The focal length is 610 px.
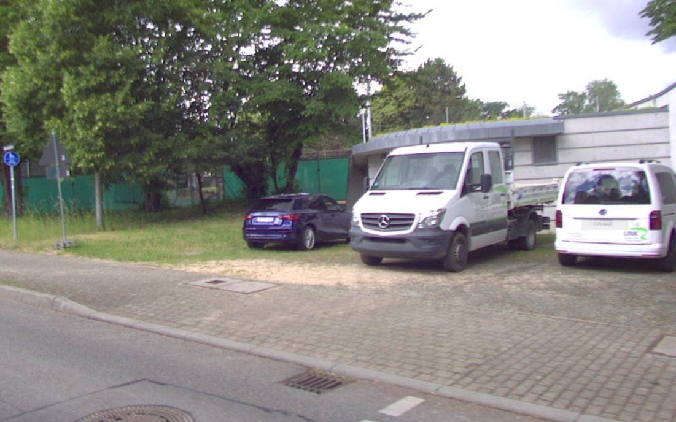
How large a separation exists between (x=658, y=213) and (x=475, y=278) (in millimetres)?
2940

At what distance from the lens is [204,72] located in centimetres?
2023

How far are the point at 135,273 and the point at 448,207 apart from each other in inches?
222

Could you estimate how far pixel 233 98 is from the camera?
1998cm

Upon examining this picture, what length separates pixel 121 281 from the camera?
982 centimetres

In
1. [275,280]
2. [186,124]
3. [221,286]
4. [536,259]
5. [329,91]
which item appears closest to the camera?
[221,286]

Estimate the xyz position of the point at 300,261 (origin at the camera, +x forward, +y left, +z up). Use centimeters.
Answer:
(1276, 81, -102)

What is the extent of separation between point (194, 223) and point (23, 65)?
293 inches

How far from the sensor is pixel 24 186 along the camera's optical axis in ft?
94.6

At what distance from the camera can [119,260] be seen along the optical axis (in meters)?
12.7

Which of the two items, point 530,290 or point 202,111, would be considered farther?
point 202,111

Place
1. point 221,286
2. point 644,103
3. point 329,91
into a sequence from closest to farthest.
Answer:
point 221,286 < point 644,103 < point 329,91

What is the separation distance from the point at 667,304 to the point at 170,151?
15149mm

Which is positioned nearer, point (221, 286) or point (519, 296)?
point (519, 296)

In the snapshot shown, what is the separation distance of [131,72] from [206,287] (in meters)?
11.3

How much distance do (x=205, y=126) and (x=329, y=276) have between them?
11779 mm

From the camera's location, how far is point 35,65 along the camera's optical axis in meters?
17.3

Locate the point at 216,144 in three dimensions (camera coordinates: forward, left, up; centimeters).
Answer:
(2059, 420, 222)

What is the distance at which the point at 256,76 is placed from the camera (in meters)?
21.1

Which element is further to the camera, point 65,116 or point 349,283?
point 65,116

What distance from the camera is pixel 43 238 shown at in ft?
56.6

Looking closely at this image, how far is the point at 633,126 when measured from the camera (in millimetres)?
17140

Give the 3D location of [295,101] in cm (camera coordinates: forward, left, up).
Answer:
(2068, 149, 361)
